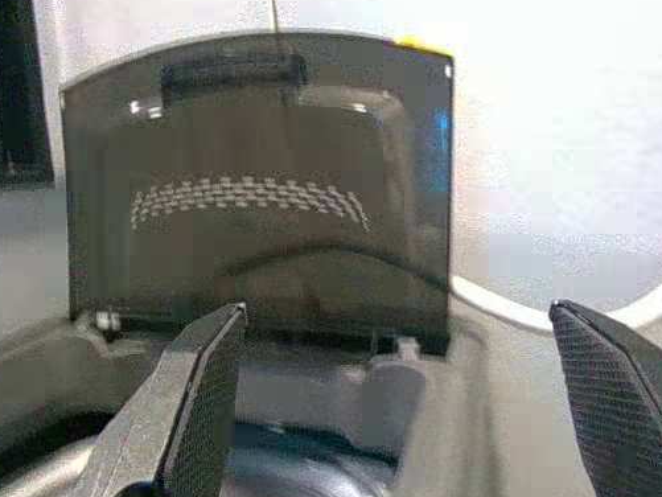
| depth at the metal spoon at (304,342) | Not visible |
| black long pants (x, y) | Black long pants not found |
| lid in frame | Yes |
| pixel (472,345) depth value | 17.7 inches |
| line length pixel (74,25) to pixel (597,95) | 25.1 inches |
